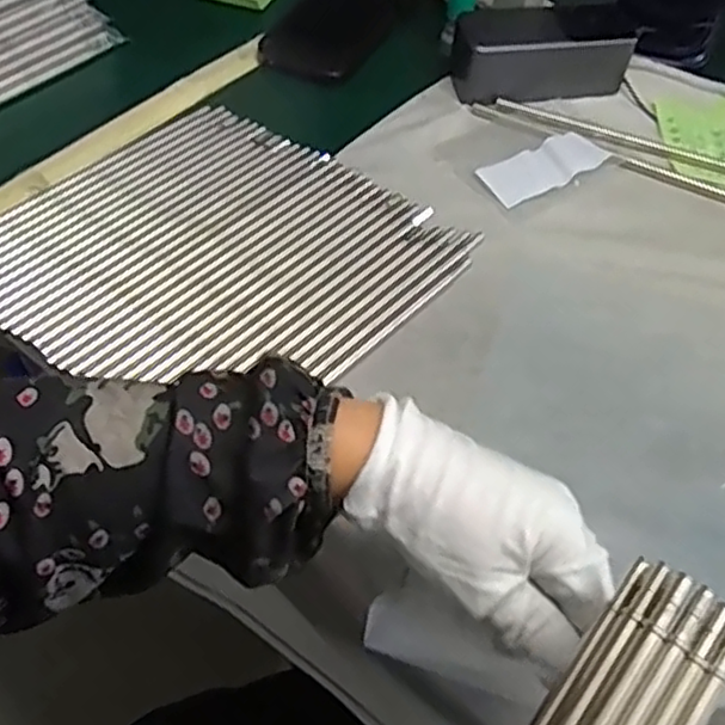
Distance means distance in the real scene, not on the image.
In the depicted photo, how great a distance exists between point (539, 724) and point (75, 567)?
0.173m

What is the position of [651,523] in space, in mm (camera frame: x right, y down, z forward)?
(145, 81, 385)

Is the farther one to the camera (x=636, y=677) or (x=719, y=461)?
(x=719, y=461)

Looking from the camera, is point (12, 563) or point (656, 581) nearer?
point (656, 581)

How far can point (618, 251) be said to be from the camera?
0.512 m

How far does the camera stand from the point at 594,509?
38.9 cm

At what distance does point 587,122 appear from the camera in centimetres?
60.0

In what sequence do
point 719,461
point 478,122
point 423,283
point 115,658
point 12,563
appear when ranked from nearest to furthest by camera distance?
1. point 12,563
2. point 719,461
3. point 423,283
4. point 478,122
5. point 115,658

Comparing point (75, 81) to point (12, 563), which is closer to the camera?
point (12, 563)

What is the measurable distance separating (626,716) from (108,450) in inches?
7.33

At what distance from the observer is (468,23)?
0.598 meters

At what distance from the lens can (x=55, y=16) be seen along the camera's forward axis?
608 millimetres

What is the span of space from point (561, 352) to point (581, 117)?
0.801 ft

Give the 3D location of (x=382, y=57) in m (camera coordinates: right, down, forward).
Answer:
(0.017, -0.252, 0.644)

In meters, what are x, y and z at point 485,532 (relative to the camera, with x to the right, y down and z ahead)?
(0.043, 0.059, 0.268)

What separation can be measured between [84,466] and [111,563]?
0.154 ft

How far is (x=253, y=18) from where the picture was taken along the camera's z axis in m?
0.698

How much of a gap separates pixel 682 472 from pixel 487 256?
181 mm

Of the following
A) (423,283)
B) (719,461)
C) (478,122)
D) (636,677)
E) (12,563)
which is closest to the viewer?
(636,677)

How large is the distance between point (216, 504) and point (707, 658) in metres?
0.167

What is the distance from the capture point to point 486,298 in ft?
1.573

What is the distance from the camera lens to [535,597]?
0.905 ft

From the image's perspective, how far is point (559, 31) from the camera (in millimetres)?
583
